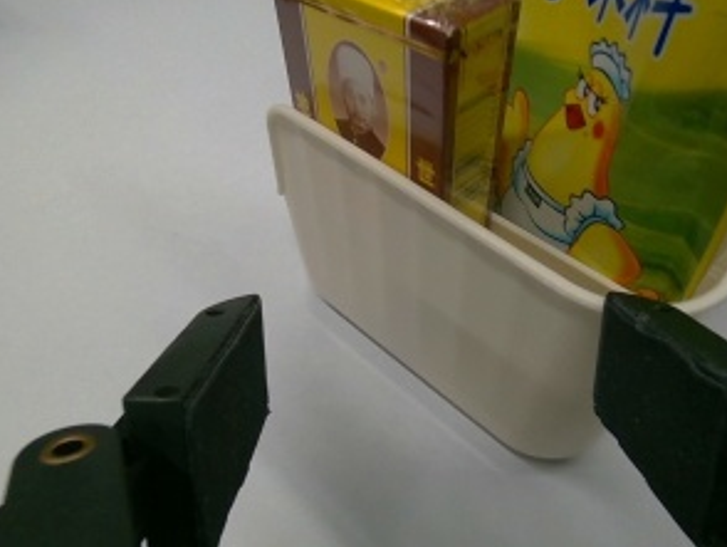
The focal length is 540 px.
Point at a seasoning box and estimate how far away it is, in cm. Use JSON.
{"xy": [394, 58], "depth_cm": 12.2}
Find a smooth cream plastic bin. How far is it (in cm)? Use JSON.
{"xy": [483, 313], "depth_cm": 13.3}
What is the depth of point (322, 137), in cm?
14.4
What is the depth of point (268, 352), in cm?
20.7
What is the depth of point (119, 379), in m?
0.20
